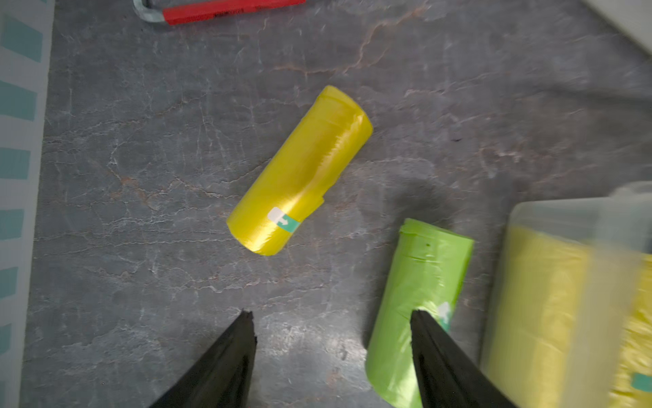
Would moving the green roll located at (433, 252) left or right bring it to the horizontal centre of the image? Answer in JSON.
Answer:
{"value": "left"}
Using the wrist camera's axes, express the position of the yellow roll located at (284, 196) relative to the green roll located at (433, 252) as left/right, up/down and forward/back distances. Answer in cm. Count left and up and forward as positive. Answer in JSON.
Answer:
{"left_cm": 10.7, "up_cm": 3.8, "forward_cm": 0.2}
